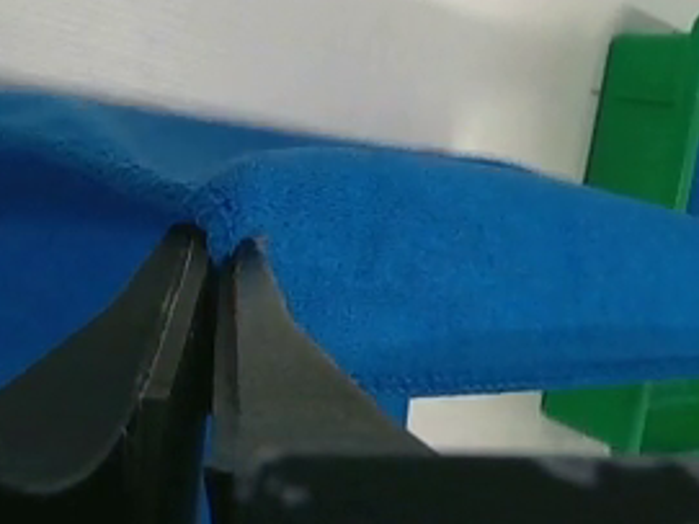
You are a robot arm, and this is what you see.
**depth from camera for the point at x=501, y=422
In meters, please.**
About 0.565 m.

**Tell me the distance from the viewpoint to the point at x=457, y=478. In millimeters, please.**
About 34 mm.

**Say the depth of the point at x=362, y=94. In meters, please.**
About 0.436 m.

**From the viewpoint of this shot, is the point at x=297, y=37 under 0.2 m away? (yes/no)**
No.

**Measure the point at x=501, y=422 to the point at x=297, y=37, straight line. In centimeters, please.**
About 25.9 cm.

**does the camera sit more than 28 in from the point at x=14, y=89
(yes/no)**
No.

